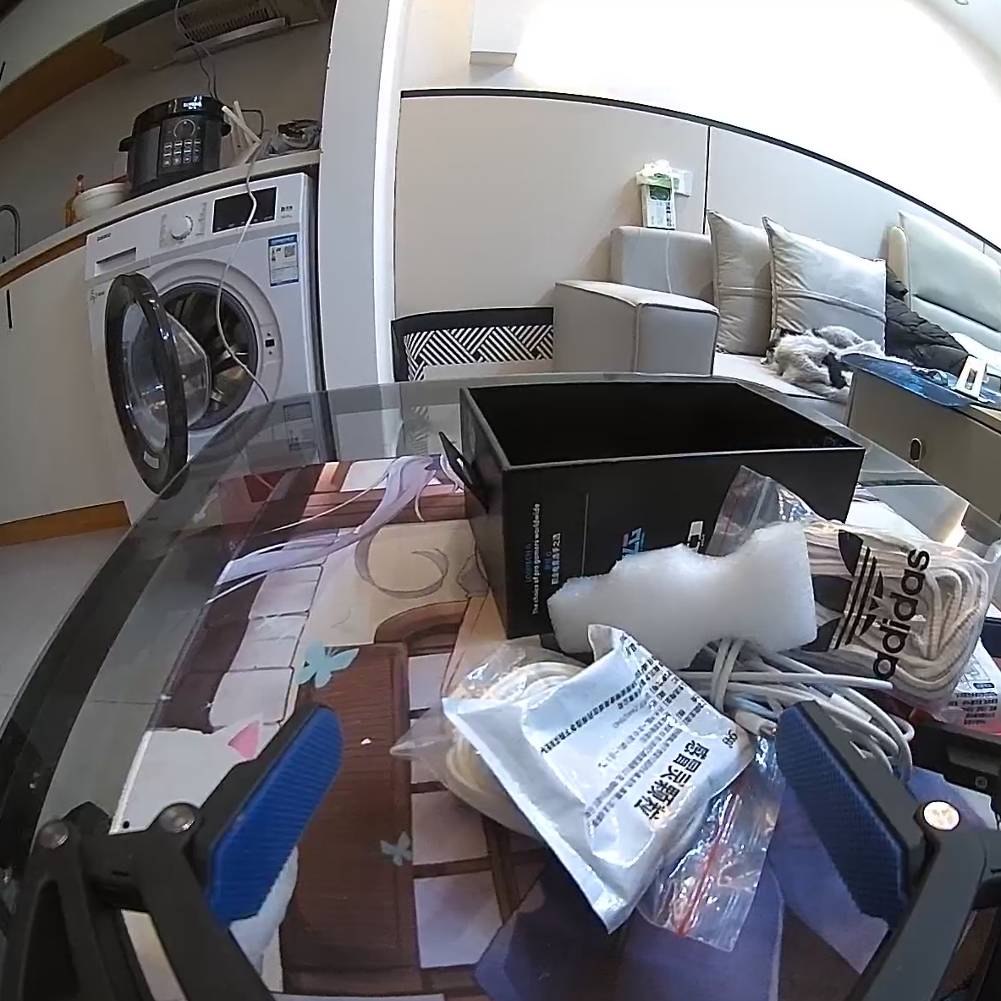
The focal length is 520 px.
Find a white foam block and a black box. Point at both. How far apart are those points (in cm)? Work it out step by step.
White foam block: at (674, 600), depth ≈ 17.0 cm
Black box: at (580, 475), depth ≈ 17.7 cm
Offset across the image ≈ 5.3 cm
Depth offset = 17.7 - 17.0 = 0.7 cm
Total distance = sqrt(offset across the image^2 + depth offset^2) = sqrt(5.3^2 + 0.7^2) = 5.3 cm
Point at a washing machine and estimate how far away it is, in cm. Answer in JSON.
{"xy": [205, 283], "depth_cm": 82.2}
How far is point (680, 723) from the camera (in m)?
0.149
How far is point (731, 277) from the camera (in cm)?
137.3
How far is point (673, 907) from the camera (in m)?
0.109
